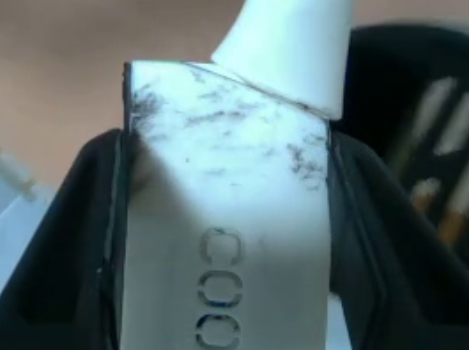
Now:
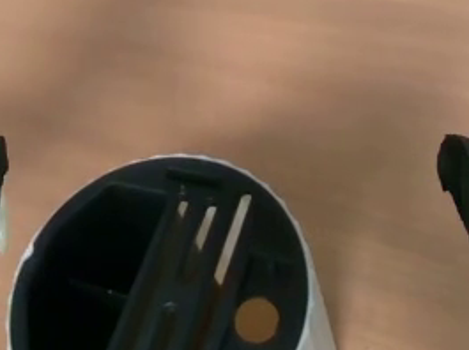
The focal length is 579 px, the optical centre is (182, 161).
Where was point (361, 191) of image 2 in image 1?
out of view
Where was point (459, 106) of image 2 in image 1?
out of view
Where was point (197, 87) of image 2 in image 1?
out of view
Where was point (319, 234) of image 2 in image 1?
out of view
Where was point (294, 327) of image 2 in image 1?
out of view
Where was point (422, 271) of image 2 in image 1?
out of view
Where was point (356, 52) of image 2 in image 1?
out of view
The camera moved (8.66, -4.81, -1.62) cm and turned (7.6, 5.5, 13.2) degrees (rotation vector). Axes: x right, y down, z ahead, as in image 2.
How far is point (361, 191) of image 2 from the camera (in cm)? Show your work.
Same point in image 1: out of view, so can't triangulate
Depth by eye ≈ 48.1 cm
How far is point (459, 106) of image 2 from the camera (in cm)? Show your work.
Same point in image 1: out of view, so can't triangulate
Depth by eye ≈ 49.9 cm
